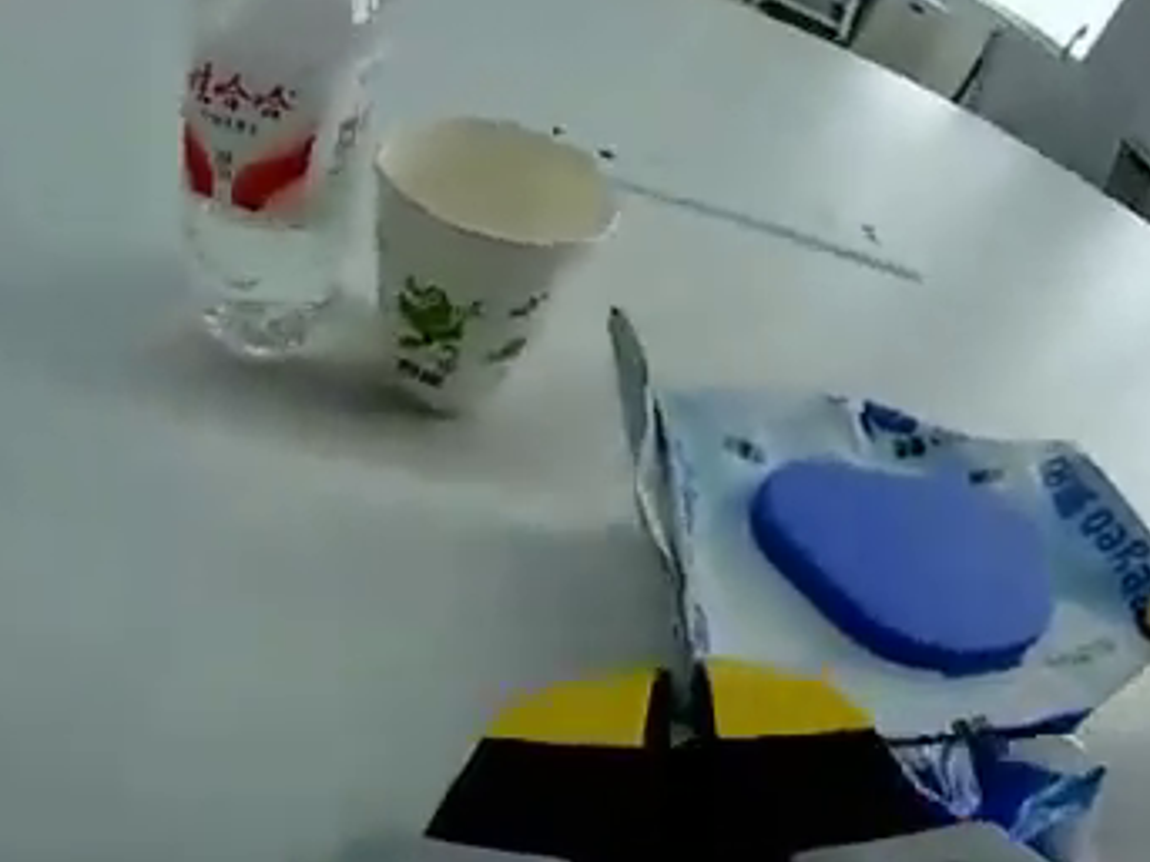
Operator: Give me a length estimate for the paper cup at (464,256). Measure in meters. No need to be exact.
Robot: 0.09 meters
